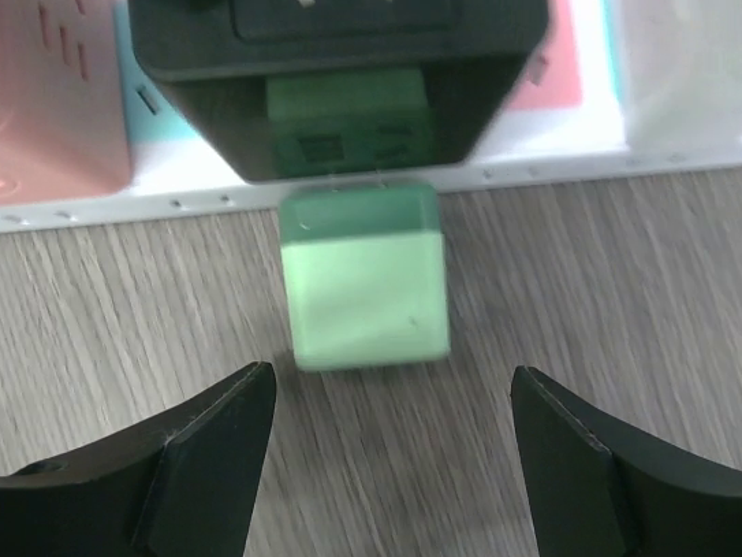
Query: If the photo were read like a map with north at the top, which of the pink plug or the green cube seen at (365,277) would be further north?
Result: the pink plug
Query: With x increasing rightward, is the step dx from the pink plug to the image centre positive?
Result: yes
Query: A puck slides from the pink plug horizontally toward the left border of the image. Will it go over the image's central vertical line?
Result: no
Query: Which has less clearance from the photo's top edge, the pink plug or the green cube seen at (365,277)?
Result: the pink plug
